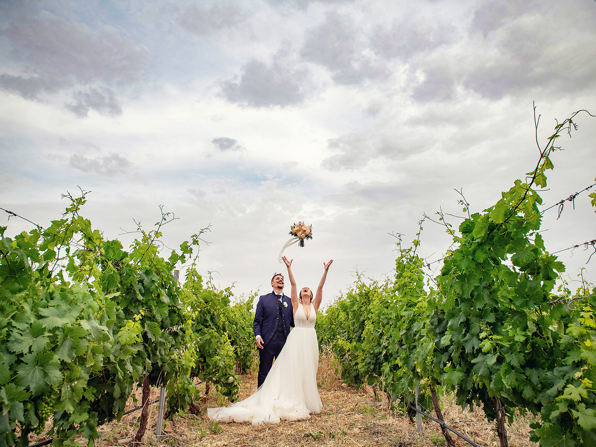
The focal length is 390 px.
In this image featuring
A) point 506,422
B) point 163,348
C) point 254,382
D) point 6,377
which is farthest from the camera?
point 254,382

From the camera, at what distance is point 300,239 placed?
25.5 ft

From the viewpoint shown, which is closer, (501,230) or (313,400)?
(501,230)

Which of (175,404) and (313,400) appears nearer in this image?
(175,404)

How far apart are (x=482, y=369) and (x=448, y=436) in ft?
5.88

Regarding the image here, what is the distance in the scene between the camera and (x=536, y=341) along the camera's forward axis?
2591mm

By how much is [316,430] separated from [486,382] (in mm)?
2785

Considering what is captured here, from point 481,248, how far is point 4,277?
3.01 meters

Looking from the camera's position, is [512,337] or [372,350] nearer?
[512,337]

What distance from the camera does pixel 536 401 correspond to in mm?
2489

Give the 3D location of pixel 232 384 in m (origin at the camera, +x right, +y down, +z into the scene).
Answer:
(-0.97, 2.39, 5.73)

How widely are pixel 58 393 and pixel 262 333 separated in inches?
185

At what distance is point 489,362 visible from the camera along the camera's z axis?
99.7 inches

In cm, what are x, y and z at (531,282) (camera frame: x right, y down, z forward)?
(147, 37, 246)

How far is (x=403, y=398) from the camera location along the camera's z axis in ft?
16.7

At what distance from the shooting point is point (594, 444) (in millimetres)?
2205

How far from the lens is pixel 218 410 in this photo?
5.50 meters

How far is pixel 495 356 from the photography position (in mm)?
2537

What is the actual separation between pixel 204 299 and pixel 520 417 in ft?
15.4

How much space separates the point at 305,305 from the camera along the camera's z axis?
670cm

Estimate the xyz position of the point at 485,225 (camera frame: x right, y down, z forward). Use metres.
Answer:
(1.28, 0.01, 2.66)

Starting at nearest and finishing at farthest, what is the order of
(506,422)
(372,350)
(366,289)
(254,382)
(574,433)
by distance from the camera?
(574,433) → (506,422) → (372,350) → (366,289) → (254,382)

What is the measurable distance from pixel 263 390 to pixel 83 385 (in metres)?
4.07
